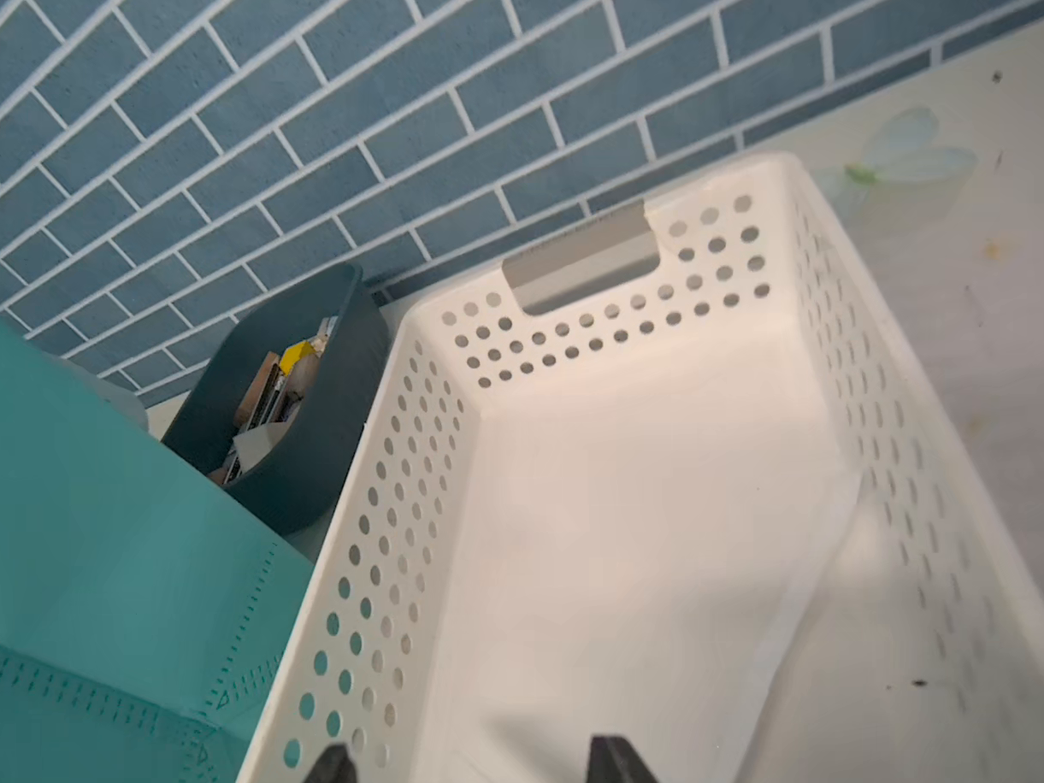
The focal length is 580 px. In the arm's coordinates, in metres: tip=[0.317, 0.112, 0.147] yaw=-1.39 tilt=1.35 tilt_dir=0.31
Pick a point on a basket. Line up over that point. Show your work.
Basket: at (368, 612)
Spot straight below the gripper: below the picture
Gap right in the picture ≈ -0.098 m
Gap up in the picture ≈ 0.105 m
Picture right, in the arm's axes = (cos(yaw), sin(yaw)) = (cos(-1.39), sin(-1.39)) = (0.180, -0.984)
Picture up, in the arm's axes = (-sin(yaw), cos(yaw)) = (0.984, 0.180)
Move = gap right · picture right + gap up · picture up = -0.098 · (0.180, -0.984) + 0.105 · (0.984, 0.180) = (0.086, 0.115) m
New position = tip + move = (0.317, 0.112) + (0.086, 0.115) = (0.403, 0.227) m
Length of the move = √(0.086² + 0.115²) = 0.144 m
Lined up already (within 0.02 m)? 0.144 ≥ 0.02, so no
